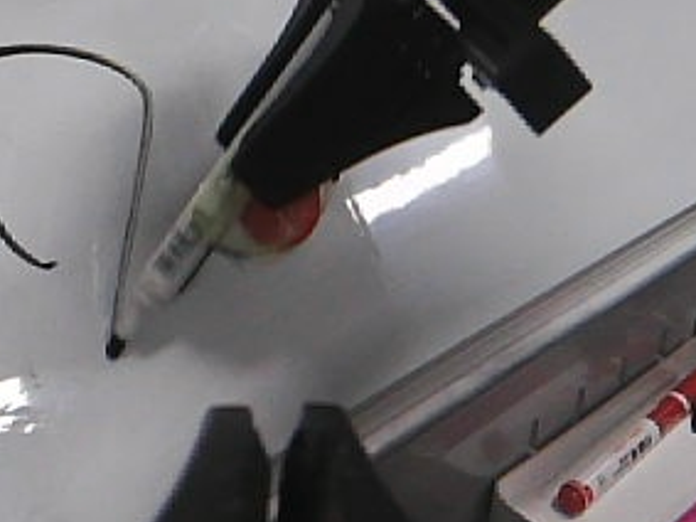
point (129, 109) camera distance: 40.5 centimeters.
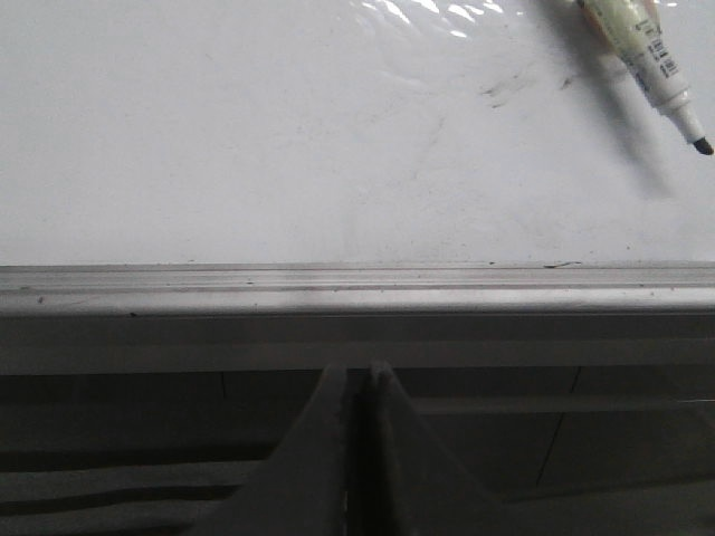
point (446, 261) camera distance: 22.0 centimeters.
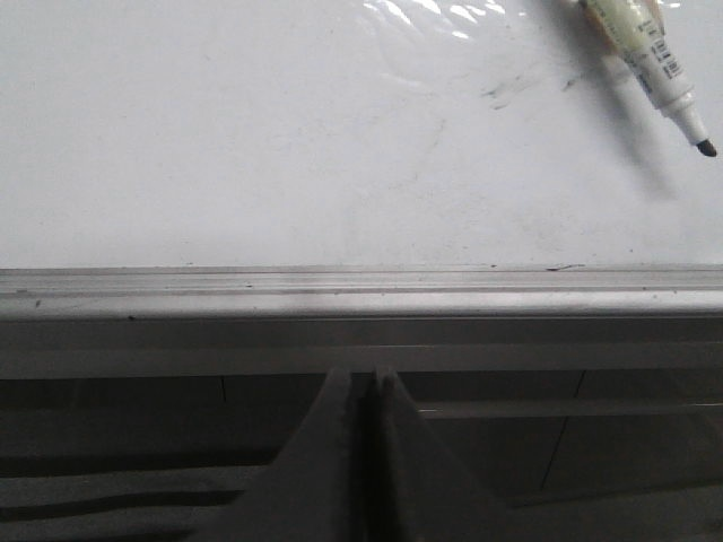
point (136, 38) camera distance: 21.5 centimeters.
